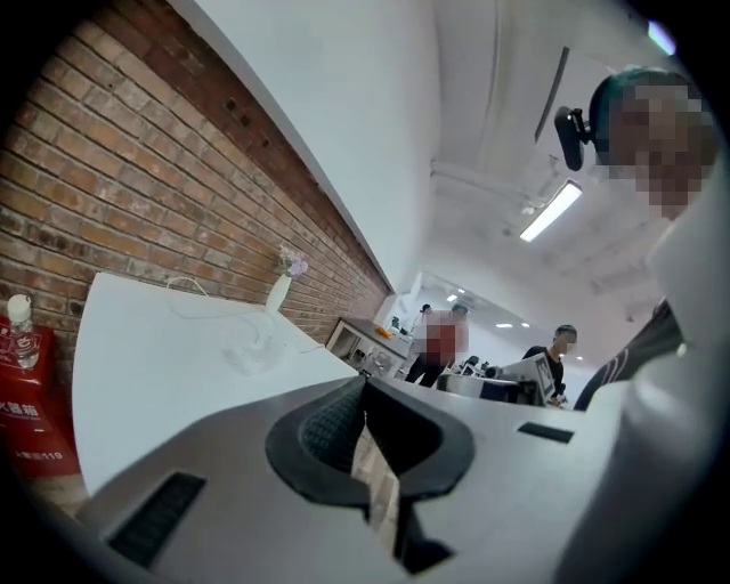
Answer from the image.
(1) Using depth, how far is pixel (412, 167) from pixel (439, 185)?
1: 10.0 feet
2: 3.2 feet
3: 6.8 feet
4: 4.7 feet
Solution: 4
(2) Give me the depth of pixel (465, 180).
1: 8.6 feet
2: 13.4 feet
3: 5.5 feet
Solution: 3
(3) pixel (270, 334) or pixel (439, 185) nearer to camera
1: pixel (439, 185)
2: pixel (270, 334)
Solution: 2
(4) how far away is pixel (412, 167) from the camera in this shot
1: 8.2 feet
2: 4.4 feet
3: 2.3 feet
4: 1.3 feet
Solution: 2
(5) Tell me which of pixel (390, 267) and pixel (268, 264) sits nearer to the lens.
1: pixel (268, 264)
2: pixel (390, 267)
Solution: 1
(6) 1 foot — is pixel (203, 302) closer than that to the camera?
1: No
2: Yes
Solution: 1
